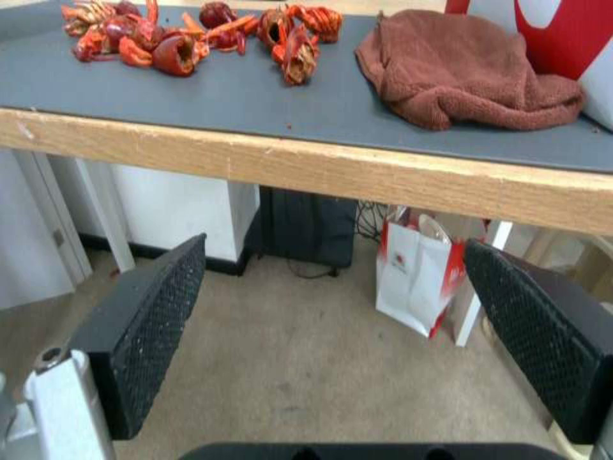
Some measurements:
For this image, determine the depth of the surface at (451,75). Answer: About 24.5 cm.
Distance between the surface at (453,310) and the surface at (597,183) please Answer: About 105.8 cm.
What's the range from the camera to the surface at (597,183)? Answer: About 16.9 cm.
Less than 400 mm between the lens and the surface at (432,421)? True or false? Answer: False.
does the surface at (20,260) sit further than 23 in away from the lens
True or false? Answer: True.
